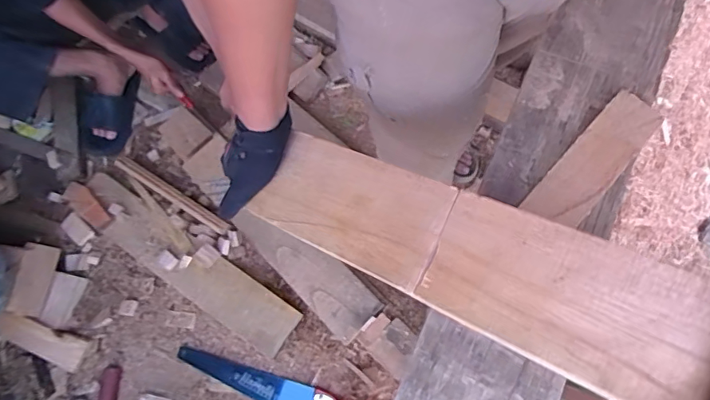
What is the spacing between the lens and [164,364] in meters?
1.202

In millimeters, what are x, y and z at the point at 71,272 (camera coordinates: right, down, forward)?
(-704, 180, 1282)

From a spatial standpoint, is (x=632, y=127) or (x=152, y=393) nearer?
(x=632, y=127)

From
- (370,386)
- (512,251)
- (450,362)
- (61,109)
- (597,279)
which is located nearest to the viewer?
(597,279)

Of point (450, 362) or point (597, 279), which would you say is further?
point (450, 362)

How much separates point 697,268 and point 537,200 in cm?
133.9

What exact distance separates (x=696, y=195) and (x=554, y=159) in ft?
4.137

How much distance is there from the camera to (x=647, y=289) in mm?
382

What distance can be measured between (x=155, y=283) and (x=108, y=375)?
238 millimetres

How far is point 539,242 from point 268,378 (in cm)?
87.2

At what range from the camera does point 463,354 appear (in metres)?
0.514

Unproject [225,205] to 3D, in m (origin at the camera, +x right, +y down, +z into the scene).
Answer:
(-0.163, 0.007, 0.637)

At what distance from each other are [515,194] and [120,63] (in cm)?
114.8

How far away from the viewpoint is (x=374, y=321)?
106.8 cm

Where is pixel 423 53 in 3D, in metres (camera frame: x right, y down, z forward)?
(0.076, -0.160, 0.528)

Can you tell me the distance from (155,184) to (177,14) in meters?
0.453

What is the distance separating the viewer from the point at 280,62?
1.730 ft

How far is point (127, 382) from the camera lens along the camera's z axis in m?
1.200

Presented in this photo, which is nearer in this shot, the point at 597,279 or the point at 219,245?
the point at 597,279

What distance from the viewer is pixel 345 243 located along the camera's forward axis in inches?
21.17

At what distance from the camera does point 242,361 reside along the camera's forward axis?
1.162 meters

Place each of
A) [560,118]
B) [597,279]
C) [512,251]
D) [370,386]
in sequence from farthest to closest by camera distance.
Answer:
1. [370,386]
2. [560,118]
3. [512,251]
4. [597,279]

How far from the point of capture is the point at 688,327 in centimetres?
36.3
